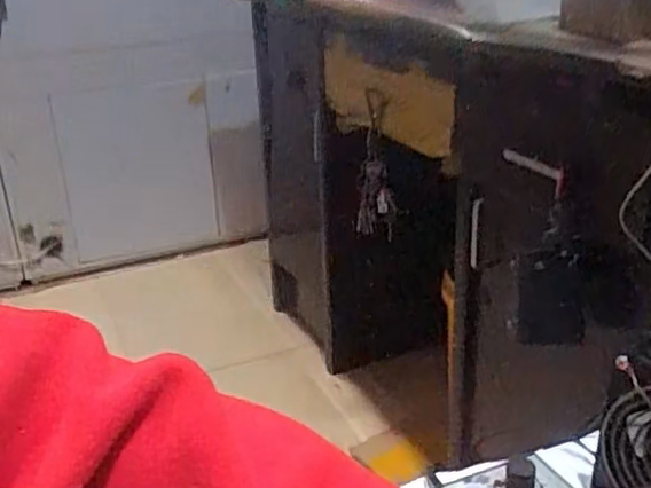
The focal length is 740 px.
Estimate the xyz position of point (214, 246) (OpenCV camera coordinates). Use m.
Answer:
(-0.322, 0.008, 2.144)

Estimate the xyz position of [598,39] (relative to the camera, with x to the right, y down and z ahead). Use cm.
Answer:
(22.4, -16.8, 62.4)

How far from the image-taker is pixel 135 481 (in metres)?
0.257

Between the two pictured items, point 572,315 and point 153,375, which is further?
point 572,315

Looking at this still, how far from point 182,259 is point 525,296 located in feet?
4.195

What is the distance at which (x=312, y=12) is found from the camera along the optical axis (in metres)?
1.309

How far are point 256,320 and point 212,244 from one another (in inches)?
18.25

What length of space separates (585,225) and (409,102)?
0.419 m

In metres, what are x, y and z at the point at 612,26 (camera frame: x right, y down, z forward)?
(0.230, -0.174, 0.609)

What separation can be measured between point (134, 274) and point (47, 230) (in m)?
0.246

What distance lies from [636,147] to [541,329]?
9.90 inches

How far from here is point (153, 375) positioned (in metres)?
0.279

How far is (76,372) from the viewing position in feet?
0.887

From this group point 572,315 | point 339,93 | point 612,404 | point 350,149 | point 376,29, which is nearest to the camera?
point 612,404

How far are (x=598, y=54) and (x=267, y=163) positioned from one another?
4.518ft

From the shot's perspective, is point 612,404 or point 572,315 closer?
point 612,404

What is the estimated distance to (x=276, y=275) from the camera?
5.737 feet

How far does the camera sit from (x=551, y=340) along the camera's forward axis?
822mm

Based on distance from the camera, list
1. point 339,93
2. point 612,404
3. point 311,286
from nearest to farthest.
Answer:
point 612,404, point 339,93, point 311,286

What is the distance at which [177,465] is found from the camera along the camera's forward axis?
0.854 feet

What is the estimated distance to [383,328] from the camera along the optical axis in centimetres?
158.3

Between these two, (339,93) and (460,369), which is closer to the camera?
(460,369)

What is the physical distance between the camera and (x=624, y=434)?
18.78 inches
